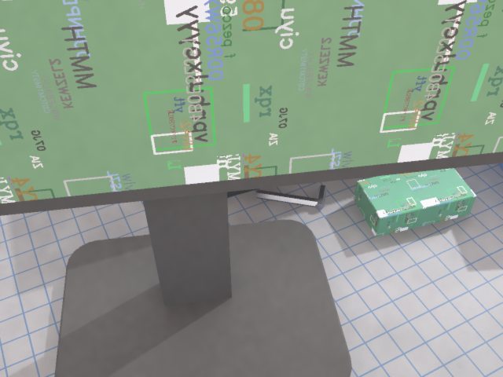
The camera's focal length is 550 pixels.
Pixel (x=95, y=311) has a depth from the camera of 442 mm.
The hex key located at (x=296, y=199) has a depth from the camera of 533 mm.
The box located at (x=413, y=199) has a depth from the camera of 505 mm.
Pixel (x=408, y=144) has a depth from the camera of 342 mm.
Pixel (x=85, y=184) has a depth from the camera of 327 mm.
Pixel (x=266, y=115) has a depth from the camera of 310 mm.
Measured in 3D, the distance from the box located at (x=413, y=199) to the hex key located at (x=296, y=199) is 108 mm.
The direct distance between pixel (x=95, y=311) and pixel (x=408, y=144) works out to 275 mm.
